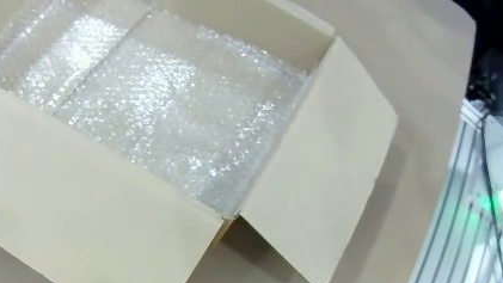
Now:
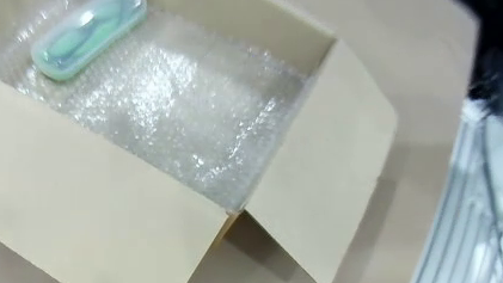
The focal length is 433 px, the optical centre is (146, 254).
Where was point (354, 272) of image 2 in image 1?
[352, 274]
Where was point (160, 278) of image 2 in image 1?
[158, 281]
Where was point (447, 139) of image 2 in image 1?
[446, 139]
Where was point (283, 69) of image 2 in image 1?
[282, 68]
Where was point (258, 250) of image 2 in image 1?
[254, 252]
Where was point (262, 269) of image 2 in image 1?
[258, 270]
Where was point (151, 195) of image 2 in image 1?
[148, 197]
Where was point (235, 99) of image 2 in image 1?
[234, 99]
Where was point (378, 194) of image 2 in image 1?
[376, 194]
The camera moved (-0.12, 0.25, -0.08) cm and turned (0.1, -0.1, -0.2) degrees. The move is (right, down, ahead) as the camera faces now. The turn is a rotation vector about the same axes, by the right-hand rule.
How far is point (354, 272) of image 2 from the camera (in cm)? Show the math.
Match in image 1: (352, 274)
Lens distortion: too large to triangulate
Depth by eye ≈ 43.4 cm
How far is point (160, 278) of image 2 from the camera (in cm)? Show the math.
Match in image 1: (158, 281)
Lens distortion: small
With the camera's turn undone = (158, 281) rotated by (-0.1, 0.1, 0.2) degrees = (159, 282)
Parallax in y = 282 − 278 = 4 px, too small to triangulate
Depth by eye ≈ 35.3 cm
